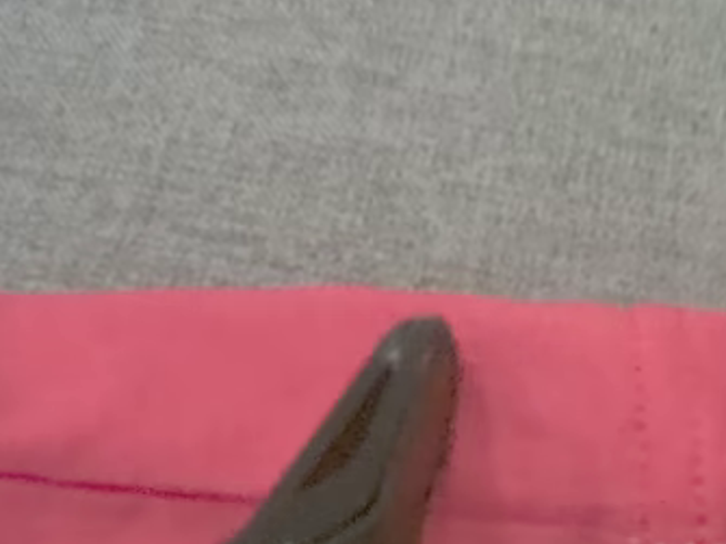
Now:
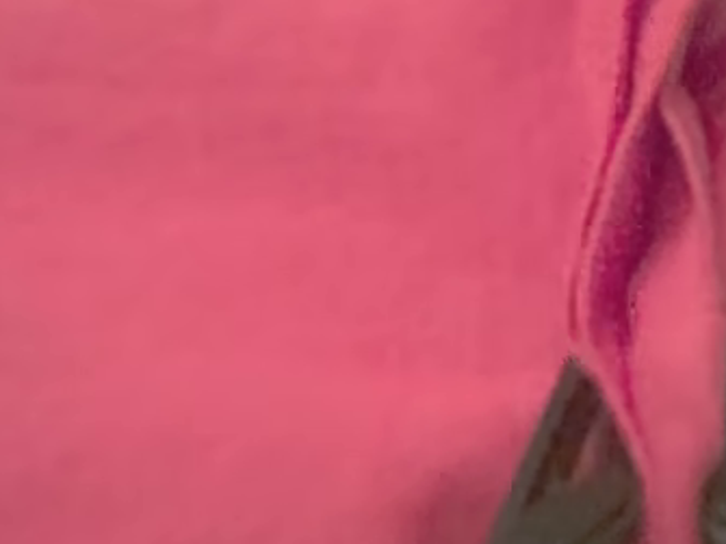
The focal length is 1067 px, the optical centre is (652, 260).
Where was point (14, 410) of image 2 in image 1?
out of view
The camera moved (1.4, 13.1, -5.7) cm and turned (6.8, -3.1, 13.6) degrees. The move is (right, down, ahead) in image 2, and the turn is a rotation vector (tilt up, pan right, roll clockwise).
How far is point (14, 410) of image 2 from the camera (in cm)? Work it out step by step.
In image 1: out of view, so can't triangulate
Depth by eye: about 10.0 cm
